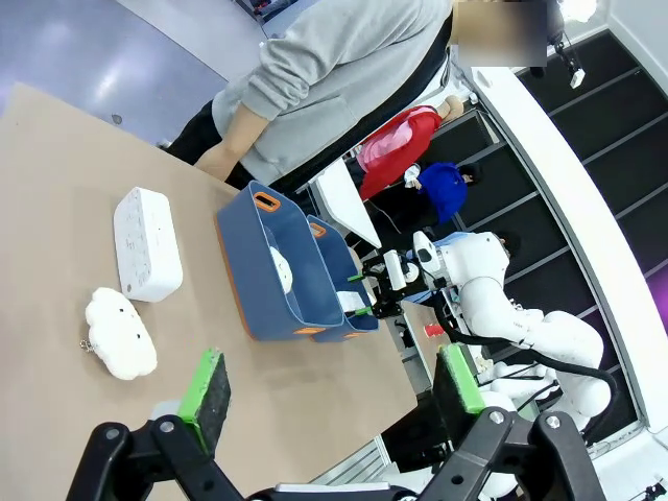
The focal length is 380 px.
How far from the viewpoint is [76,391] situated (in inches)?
11.57

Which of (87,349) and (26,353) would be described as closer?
(26,353)

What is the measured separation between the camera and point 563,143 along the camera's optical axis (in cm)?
388.7

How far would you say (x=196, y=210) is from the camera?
2.031 ft

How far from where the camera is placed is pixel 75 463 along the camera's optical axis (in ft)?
0.827

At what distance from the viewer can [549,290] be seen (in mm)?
3877

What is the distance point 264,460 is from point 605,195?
4.633 metres

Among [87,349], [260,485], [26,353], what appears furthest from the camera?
[260,485]

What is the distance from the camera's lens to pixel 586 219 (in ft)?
12.059

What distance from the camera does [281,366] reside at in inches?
24.75

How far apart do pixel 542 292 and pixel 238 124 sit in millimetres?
4175

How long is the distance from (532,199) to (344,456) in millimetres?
4293

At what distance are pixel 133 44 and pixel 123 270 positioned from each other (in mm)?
2579

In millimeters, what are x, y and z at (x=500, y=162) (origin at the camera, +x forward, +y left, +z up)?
(4311, -2077, 1168)

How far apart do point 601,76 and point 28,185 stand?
18.389ft

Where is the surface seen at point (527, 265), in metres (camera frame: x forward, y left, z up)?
(4.034, -2.266, -0.111)

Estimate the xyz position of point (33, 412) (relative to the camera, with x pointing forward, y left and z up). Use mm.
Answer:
(241, 269, -140)

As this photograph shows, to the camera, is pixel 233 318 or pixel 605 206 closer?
pixel 233 318

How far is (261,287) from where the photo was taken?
0.583 meters

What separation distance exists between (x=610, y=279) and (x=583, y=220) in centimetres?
74.0

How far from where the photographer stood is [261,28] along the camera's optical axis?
390.6cm

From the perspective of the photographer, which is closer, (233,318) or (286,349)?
(233,318)

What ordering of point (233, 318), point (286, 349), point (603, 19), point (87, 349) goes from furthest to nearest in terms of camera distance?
point (603, 19), point (286, 349), point (233, 318), point (87, 349)
